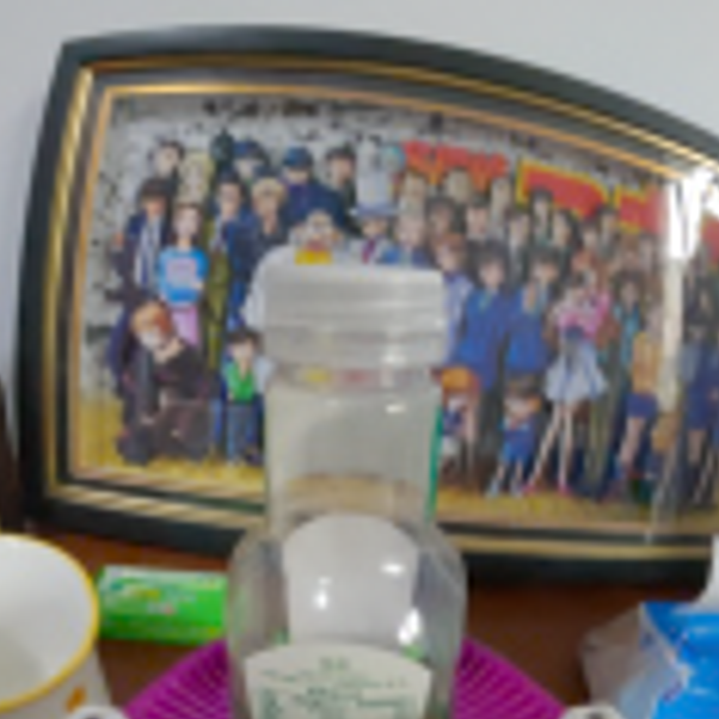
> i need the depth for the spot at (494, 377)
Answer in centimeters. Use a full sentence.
The camera is separated from the spot at (494, 377) by 33.1cm.
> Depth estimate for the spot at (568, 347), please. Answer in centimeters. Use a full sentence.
The spot at (568, 347) has a depth from the camera of 33.1cm.
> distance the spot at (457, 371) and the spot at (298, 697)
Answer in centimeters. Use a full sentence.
Measured in 3D, the distance from the spot at (457, 371) to the spot at (298, 697) is 25.6cm.
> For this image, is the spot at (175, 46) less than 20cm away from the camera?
no
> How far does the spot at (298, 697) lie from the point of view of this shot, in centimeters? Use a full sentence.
The spot at (298, 697) sits 9.1cm from the camera.
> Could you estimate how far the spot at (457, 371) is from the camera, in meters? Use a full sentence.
From the viewpoint of this photo, the spot at (457, 371) is 0.329m away.
